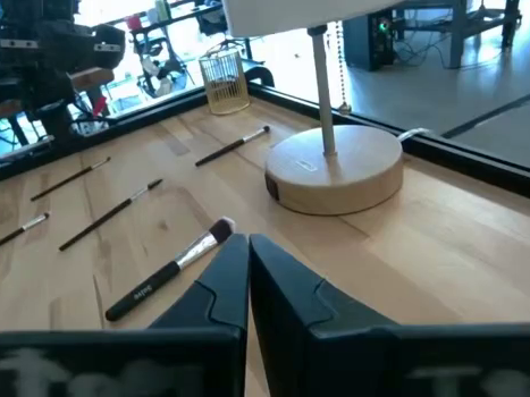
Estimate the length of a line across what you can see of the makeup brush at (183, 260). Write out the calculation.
True span ≈ 14.5 cm
Endpoints: (109, 320), (233, 221)
Apparent span = √((233 − 109)² + (320 − 221)²) = 159 px
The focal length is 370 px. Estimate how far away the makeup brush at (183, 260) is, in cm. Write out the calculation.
Depth = focal length × true span / apparent span = 370 × 14.5 / 159 = 33.7 cm
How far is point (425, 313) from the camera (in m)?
0.24
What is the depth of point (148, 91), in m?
3.84
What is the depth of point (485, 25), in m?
2.89
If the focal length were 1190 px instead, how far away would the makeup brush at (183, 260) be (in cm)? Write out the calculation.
Depth = focal length × true span / apparent span = 1190 × 14.5 / 159 = 108.5 cm
